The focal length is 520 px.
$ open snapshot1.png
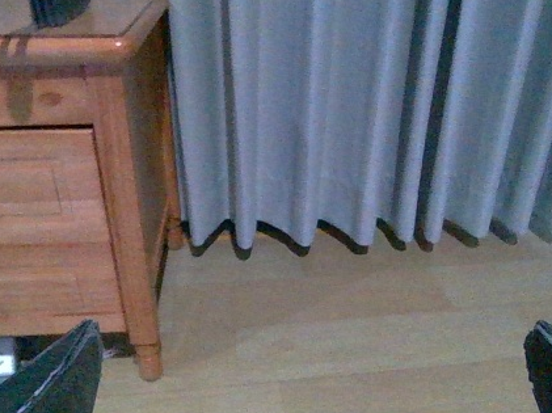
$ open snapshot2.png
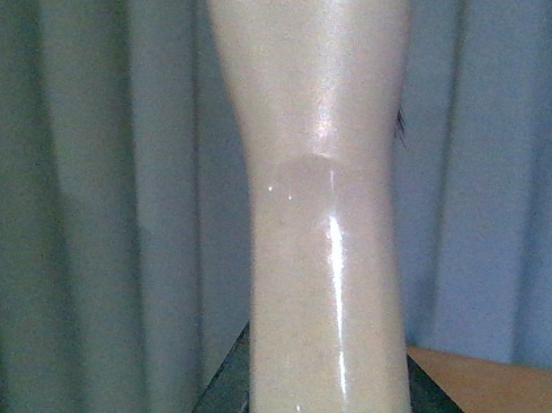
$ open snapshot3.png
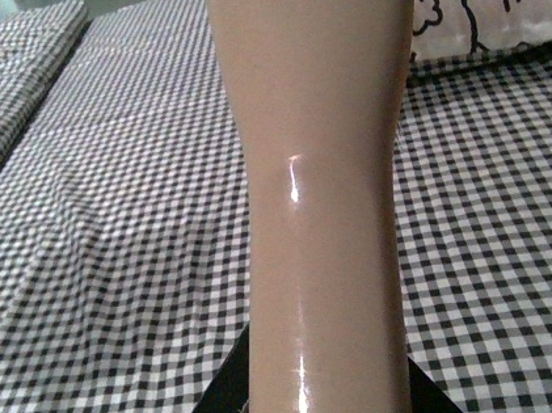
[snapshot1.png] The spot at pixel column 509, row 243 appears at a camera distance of 1158 mm.
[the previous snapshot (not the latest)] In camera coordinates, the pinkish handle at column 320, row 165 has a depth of 78 mm.
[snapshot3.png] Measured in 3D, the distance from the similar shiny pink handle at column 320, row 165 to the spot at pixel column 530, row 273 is 496 mm.
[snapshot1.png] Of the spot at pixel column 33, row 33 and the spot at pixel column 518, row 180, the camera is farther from the spot at pixel column 518, row 180.
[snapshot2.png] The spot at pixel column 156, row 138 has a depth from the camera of 644 mm.
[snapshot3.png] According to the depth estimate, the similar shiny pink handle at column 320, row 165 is 82 mm from the camera.
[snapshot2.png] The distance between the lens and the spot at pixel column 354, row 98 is 82 mm.
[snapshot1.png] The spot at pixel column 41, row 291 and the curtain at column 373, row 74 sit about 621 mm from each other.
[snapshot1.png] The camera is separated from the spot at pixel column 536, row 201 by 1084 mm.
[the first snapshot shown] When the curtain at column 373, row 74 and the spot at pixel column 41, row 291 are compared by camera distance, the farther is the curtain at column 373, row 74.
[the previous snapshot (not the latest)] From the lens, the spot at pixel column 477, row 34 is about 524 mm away.
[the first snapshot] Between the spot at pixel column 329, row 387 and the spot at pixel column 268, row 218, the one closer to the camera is the spot at pixel column 329, row 387.
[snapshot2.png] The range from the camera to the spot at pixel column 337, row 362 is 69 mm.
